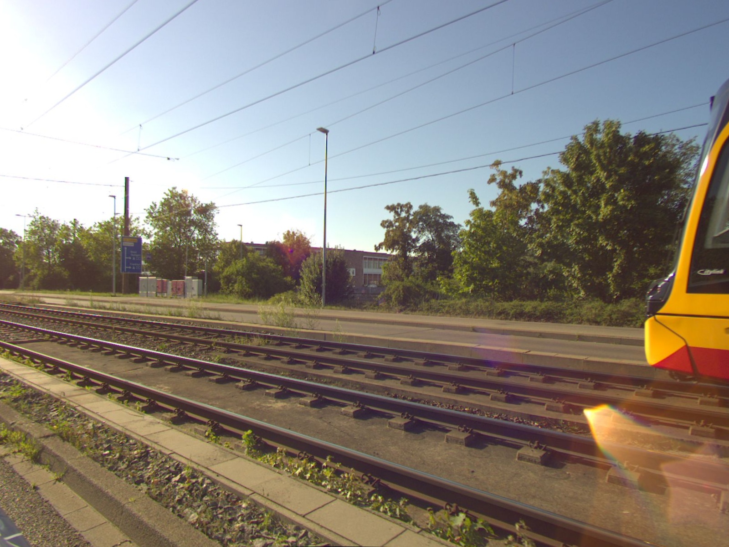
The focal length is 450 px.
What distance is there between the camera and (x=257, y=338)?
37.6ft

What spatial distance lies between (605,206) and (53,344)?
665 inches

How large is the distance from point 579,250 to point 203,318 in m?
13.2

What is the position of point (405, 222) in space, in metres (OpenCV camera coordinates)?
(3.77, -4.64, 43.06)

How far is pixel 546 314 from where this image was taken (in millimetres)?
15546

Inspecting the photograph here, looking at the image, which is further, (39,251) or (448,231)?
(39,251)

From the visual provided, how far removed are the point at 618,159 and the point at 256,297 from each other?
22.2 metres

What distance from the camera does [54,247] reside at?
67882 mm

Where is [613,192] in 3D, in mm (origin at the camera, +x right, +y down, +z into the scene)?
(7633, -2435, 14518)

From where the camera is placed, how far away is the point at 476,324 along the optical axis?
15569mm

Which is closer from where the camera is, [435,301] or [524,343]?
[524,343]

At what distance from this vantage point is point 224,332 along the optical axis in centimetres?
1346

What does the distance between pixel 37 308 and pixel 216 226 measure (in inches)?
1467

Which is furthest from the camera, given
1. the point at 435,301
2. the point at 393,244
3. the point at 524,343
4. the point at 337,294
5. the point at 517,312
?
the point at 393,244

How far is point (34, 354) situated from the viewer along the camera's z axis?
31.2ft

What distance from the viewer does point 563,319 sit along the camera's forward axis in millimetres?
15202

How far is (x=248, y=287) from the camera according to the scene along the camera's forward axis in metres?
31.0

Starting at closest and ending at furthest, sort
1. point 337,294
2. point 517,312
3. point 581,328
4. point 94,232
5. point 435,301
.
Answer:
point 581,328
point 517,312
point 435,301
point 337,294
point 94,232

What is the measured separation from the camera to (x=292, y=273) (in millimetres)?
52757

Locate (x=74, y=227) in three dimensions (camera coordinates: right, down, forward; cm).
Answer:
(-4719, -725, 7119)

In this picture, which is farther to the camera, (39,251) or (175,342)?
(39,251)

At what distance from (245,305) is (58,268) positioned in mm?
61869

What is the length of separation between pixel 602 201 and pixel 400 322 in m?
7.77
